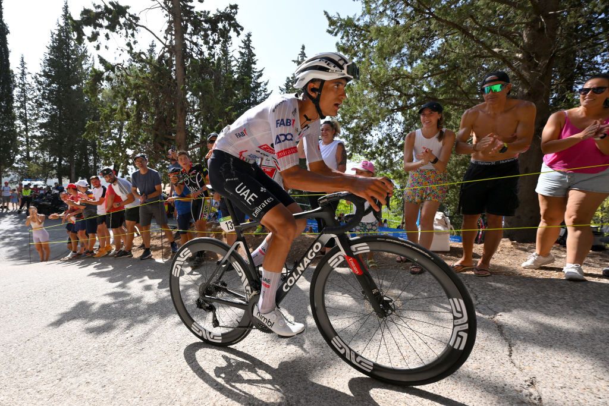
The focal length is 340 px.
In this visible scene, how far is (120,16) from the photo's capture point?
38.9 ft

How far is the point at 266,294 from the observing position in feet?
7.84

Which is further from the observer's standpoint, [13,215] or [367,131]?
[13,215]

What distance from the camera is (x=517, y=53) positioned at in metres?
7.32

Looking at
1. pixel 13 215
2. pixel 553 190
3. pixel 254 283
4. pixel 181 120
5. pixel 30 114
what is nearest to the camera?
pixel 254 283

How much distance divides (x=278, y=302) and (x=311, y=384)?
569mm

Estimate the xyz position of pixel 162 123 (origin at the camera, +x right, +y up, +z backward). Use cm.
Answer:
(-539, 303, -1291)

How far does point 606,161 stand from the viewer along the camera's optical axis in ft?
11.7

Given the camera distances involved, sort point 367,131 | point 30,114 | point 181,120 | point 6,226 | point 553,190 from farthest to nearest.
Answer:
point 30,114 → point 6,226 → point 181,120 → point 367,131 → point 553,190

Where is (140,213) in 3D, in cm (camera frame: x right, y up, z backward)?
(-362, -22, -749)

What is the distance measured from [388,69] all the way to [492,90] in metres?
5.13

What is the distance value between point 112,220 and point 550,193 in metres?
8.65

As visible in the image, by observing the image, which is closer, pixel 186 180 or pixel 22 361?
pixel 22 361

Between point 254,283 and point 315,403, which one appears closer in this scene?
point 315,403

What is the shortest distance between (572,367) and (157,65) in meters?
14.0

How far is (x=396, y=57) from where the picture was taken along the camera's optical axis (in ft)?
28.3

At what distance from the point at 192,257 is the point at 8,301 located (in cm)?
362

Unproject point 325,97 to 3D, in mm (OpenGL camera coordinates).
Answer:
(146, 730, -2355)

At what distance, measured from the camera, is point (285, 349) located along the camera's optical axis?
8.74 feet

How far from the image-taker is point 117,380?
2328 mm

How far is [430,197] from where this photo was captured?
14.1ft

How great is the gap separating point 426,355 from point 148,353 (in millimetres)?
2114

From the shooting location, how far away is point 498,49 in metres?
7.62
